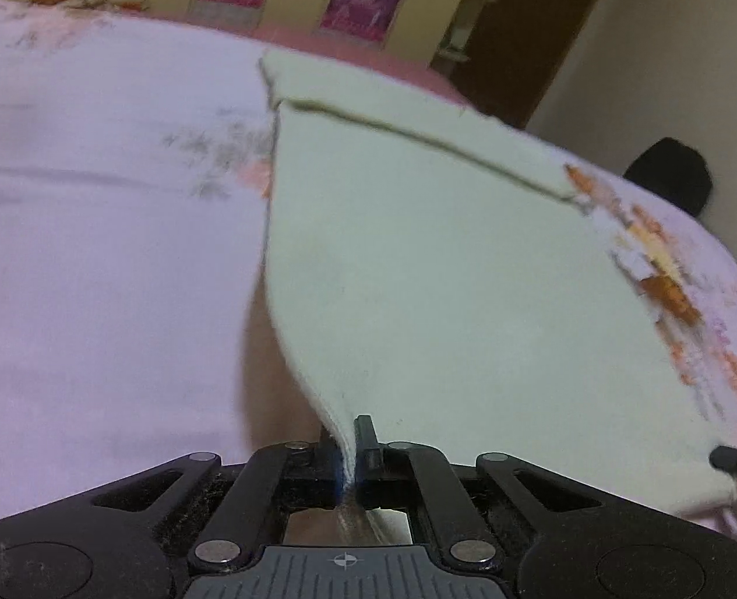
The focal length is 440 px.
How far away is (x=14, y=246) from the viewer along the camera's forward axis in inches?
5.24

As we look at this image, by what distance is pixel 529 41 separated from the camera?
9.144ft

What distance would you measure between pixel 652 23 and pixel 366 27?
2048 millimetres

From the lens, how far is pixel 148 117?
0.239 meters

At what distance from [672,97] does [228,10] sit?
2737mm

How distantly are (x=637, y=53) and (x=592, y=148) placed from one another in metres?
0.847

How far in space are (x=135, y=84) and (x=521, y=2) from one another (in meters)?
3.317

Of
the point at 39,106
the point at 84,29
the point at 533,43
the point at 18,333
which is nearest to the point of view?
the point at 18,333

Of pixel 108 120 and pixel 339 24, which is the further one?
pixel 339 24

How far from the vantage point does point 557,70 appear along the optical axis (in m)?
2.994

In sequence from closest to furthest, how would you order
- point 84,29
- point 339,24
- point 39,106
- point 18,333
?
1. point 18,333
2. point 39,106
3. point 84,29
4. point 339,24

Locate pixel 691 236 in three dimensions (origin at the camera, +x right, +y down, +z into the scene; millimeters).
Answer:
(586, -121, 628)

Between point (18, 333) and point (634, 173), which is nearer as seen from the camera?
point (18, 333)

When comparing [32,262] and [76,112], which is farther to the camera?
[76,112]

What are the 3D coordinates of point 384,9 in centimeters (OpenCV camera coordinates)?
(11.6, -169.4, 215.4)

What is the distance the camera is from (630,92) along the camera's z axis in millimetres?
2424

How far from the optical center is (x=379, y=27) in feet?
7.315

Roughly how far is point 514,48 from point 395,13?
1.188 m

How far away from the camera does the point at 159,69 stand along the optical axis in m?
0.290

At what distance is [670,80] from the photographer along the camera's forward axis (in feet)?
6.801

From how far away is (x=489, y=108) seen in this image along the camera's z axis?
319.9 cm

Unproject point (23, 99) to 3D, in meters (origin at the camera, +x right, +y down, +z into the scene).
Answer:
(-0.226, -0.138, 0.200)

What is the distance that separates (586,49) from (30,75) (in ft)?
12.309
